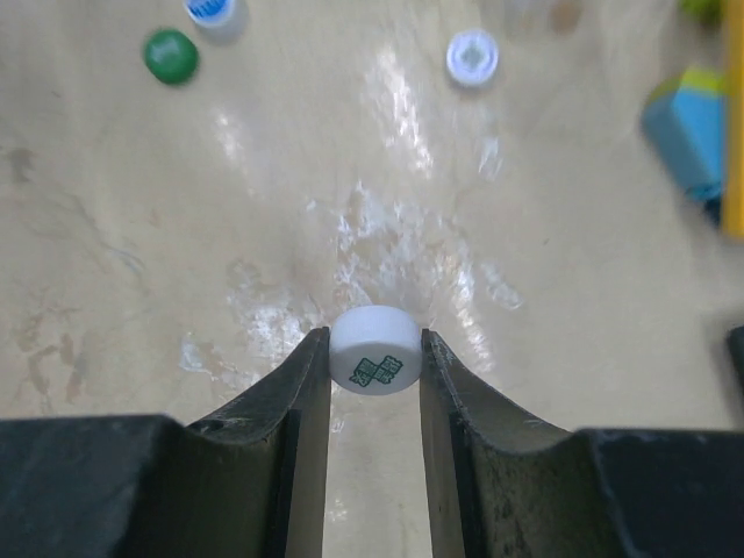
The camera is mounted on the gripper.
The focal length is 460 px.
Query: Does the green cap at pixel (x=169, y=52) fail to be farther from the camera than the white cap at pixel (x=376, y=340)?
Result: No
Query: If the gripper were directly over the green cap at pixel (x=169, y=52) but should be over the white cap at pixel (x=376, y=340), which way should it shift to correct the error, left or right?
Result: Right
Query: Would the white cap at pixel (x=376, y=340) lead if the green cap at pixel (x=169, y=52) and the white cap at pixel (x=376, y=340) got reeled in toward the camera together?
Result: Yes
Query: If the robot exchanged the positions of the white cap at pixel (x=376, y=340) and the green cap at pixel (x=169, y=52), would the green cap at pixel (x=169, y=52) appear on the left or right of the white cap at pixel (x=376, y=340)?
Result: Right
